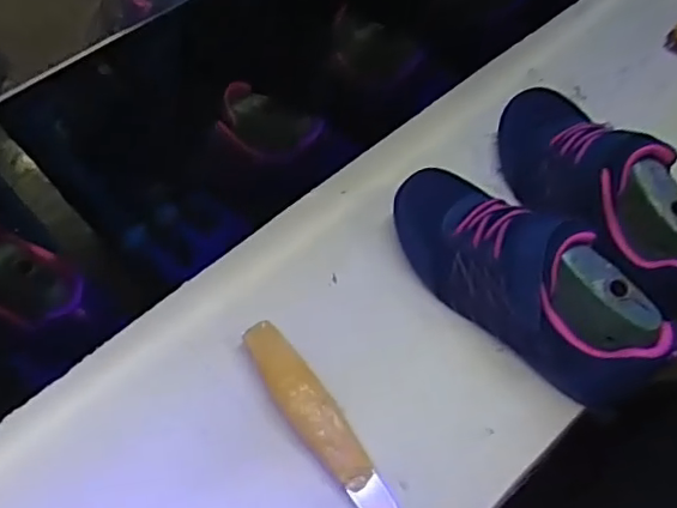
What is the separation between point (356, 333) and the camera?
1.675 ft

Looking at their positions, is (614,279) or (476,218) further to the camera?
(476,218)

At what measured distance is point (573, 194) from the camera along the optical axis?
0.540m

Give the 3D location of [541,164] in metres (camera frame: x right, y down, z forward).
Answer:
(0.158, -0.070, 0.573)

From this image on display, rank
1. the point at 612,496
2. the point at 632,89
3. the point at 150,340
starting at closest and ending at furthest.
1. the point at 150,340
2. the point at 632,89
3. the point at 612,496

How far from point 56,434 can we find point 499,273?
31.2cm

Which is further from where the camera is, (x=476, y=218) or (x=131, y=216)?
(x=131, y=216)

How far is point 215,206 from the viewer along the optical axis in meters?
0.636

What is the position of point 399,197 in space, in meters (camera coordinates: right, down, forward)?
(0.047, -0.044, 0.561)

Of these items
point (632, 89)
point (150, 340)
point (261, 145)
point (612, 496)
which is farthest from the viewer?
point (612, 496)

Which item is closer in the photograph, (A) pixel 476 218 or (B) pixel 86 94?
(A) pixel 476 218

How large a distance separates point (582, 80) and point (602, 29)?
0.080 m

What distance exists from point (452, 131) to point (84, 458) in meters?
0.409

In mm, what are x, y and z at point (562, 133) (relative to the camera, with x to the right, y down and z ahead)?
(173, -93, 571)

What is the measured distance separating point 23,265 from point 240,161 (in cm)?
21.1

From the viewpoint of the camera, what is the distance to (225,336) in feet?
1.670

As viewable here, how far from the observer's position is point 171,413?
46.7 centimetres

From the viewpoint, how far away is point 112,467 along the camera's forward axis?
0.442 m

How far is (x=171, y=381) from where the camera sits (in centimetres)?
48.2

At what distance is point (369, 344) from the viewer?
0.504 m

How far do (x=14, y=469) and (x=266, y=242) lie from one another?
0.243 m

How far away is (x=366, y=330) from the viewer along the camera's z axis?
510 mm

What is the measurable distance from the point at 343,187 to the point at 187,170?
5.86 inches
